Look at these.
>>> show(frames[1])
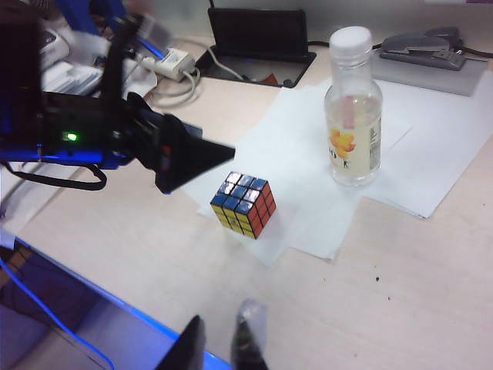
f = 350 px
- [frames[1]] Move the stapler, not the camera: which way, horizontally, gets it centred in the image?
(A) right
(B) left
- B
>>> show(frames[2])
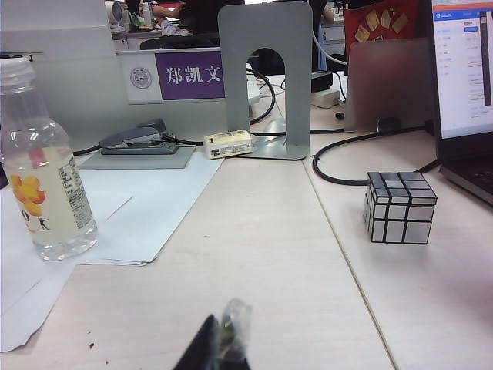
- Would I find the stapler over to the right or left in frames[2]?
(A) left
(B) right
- A
